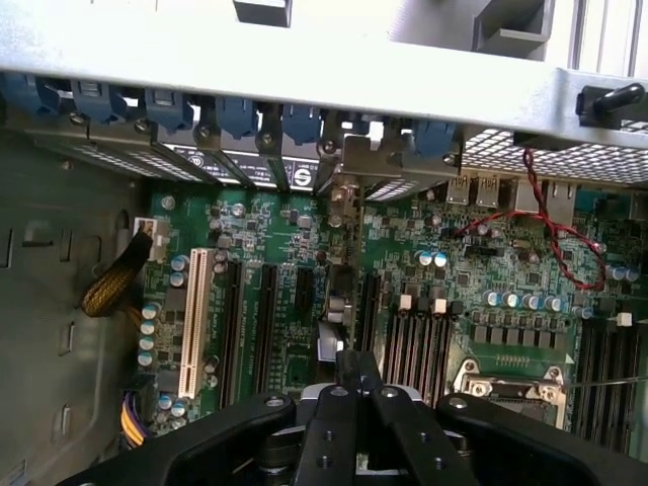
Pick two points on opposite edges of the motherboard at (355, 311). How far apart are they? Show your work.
Physical size ≈ 30.6 cm
Endpoints: (144, 304), (640, 321)
Apparent size = √((640 − 144)² + (321 − 304)²) = 496 px
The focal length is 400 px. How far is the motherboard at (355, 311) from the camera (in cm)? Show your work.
Depth = focal length × physical size ÷ apparent size = 400 × 30.6 ÷ 496 = 24.7 cm
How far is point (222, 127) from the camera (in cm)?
12.2
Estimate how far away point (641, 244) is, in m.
0.255
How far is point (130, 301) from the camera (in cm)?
23.0
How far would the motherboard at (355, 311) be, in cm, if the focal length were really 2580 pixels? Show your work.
Depth = focal length × physical size ÷ apparent size = 2580 × 30.6 ÷ 496 = 159.2 cm
